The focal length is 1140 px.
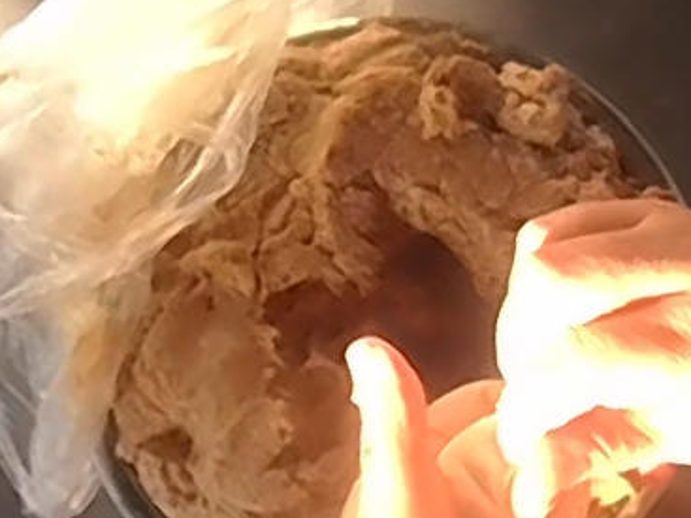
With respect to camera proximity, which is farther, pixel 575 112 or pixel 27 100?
pixel 575 112

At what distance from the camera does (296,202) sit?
500 millimetres

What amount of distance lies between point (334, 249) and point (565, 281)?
0.695 ft

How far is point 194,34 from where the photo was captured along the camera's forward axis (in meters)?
0.465

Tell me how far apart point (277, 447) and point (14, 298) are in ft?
0.388

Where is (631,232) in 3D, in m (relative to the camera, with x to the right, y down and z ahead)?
(0.076, -0.007, 0.299)

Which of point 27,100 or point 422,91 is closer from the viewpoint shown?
point 27,100

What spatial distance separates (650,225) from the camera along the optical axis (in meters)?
0.301

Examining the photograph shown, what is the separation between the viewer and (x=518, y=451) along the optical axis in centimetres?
30.5

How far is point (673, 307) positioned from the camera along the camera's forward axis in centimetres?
28.7

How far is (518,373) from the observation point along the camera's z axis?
0.302 meters

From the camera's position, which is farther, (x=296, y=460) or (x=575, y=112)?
(x=575, y=112)

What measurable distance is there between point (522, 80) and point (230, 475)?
0.218 metres

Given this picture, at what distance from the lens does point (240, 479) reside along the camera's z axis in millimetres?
460

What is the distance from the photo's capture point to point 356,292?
49.6 cm

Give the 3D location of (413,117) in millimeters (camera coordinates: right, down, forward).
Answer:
(30, -62, 500)

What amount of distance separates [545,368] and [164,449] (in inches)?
9.21

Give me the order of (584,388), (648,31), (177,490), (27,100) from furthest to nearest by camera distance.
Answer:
1. (648,31)
2. (177,490)
3. (27,100)
4. (584,388)

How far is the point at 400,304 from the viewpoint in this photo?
53.8 cm

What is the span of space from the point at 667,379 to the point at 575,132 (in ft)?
0.801

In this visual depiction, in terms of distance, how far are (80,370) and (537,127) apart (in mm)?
222

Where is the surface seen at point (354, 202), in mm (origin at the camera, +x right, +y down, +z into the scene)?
(4, -25, 500)

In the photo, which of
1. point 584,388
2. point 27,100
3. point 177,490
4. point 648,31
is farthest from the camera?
point 648,31
